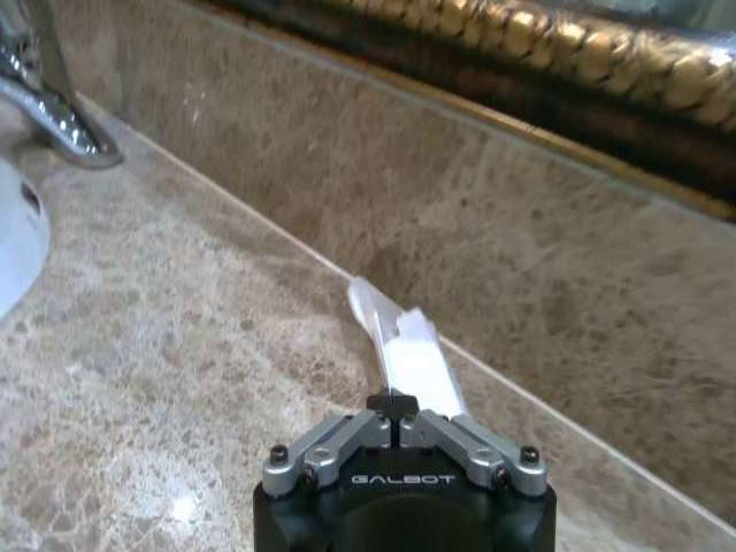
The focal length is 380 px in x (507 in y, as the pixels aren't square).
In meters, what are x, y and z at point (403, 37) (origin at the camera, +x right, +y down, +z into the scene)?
(0.021, -0.121, 0.242)

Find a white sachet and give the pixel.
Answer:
(405, 347)

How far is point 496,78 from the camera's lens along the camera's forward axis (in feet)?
0.727

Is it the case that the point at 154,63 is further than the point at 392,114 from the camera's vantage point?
Yes

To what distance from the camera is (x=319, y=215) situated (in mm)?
328

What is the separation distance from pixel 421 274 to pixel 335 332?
7.4 centimetres

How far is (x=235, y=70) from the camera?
0.337 m

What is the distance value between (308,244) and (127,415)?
180 mm

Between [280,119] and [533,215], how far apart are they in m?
0.215

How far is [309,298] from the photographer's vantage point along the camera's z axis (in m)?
0.298

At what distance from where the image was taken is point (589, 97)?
197 mm

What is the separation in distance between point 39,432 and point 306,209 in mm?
212

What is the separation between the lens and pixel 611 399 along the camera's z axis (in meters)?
0.239

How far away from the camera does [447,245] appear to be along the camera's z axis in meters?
0.271

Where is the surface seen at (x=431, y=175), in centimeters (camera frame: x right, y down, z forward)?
(4.3, -5.8, 26.3)

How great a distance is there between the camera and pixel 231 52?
33.3 cm

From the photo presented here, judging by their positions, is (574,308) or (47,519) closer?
(47,519)
